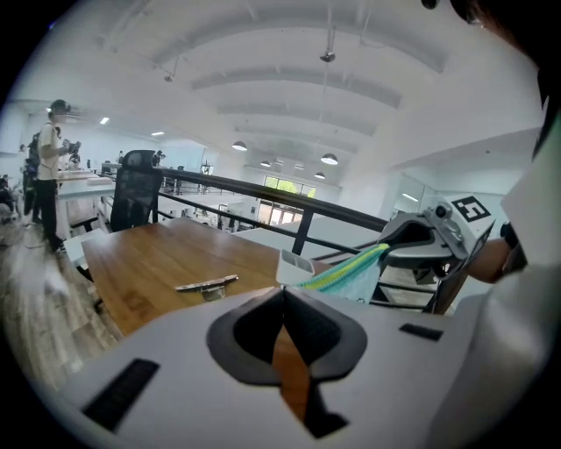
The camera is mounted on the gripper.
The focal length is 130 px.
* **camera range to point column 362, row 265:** 12.8 cm.
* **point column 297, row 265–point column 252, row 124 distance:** 535.8 cm.
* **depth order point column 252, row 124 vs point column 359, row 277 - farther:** Point column 252, row 124.
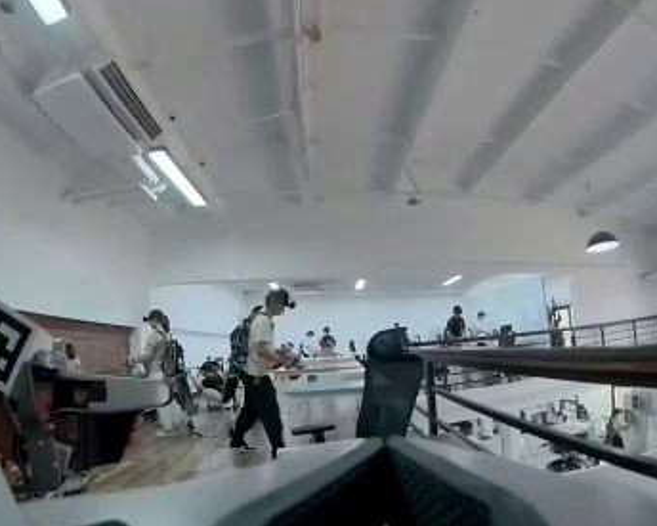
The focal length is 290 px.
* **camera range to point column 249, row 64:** 237.6 cm.
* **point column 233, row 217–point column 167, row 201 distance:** 103.7 cm.
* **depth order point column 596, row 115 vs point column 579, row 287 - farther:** Point column 579, row 287.
